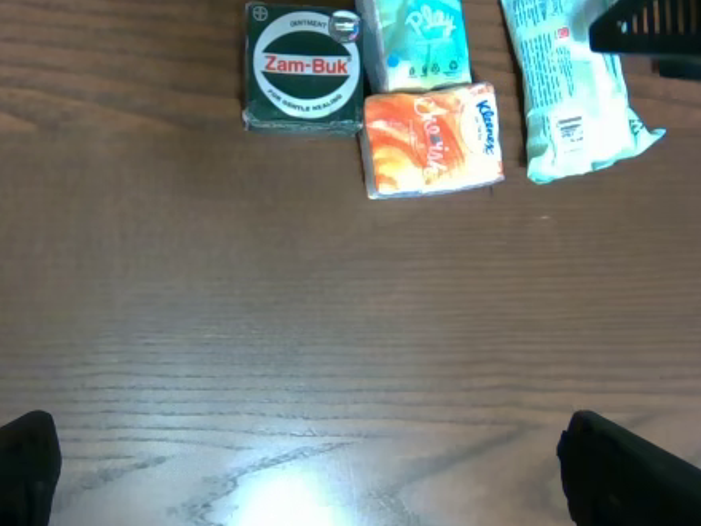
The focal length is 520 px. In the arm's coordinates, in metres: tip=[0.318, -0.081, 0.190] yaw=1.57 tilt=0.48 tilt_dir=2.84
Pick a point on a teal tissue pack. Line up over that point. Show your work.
Teal tissue pack: at (407, 0)
Going straight down, the gripper lands at: (250, 318)
Gap right in the picture ≈ 0.077 m
Gap up in the picture ≈ 0.169 m
Picture right, in the arm's axes = (cos(yaw), sin(yaw)) = (cos(1.57), sin(1.57)) = (0.001, 1.000)
Picture up, in the arm's axes = (-sin(yaw), cos(yaw)) = (-1.000, 0.001)
Move = gap right * picture right + gap up * picture up = 0.077 * (0.001, 1.000) + 0.169 * (-1.000, 0.001) = (-0.169, 0.077) m
New position = tip + move = (0.318, -0.081) + (-0.169, 0.077) = (0.149, -0.004) m
Length of the move = sqrt((-0.169)^2 + 0.077^2) = 0.186 m
Lined up to begin with (within 0.02 m)? 0.186 >= 0.02, so no
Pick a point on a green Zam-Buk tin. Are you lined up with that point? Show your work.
Green Zam-Buk tin: at (305, 69)
Going straight down, the gripper lands at: (250, 318)
Gap right in the picture ≈ 0.026 m
Gap up in the picture ≈ 0.133 m
Picture right, in the arm's axes = (cos(yaw), sin(yaw)) = (cos(1.57), sin(1.57)) = (0.001, 1.000)
Picture up, in the arm's axes = (-sin(yaw), cos(yaw)) = (-1.000, 0.001)
Move = gap right * picture right + gap up * picture up = 0.026 * (0.001, 1.000) + 0.133 * (-1.000, 0.001) = (-0.133, 0.026) m
New position = tip + move = (0.318, -0.081) + (-0.133, 0.026) = (0.185, -0.055) m
Length of the move = sqrt((-0.133)^2 + 0.026^2) = 0.136 m
Lined up (within 0.02 m)? 0.136 >= 0.02, so no
